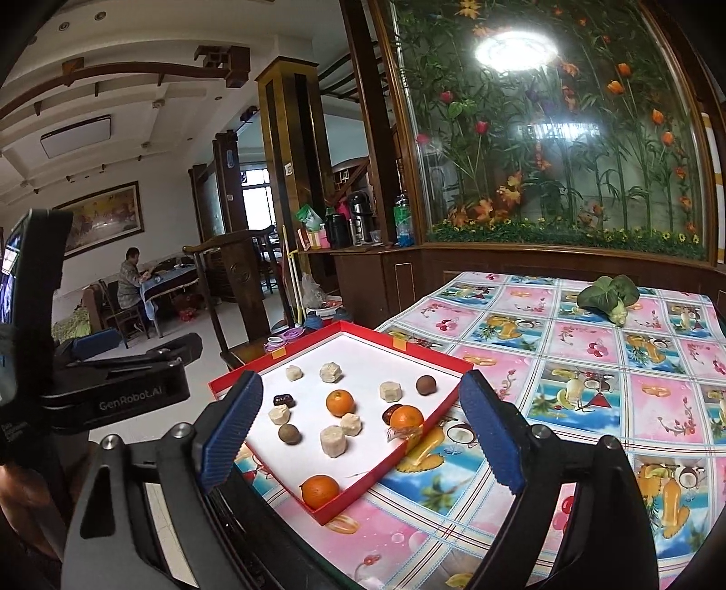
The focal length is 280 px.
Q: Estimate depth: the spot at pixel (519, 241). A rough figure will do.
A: ~1.3 meters
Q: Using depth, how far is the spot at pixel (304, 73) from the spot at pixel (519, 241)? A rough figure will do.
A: ~2.3 meters
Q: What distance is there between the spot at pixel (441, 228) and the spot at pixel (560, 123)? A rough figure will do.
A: ~1.0 meters
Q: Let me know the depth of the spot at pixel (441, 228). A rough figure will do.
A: ~1.6 meters
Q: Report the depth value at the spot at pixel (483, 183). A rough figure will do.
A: ~1.3 meters
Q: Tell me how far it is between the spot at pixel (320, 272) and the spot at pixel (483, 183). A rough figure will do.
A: ~1.5 meters
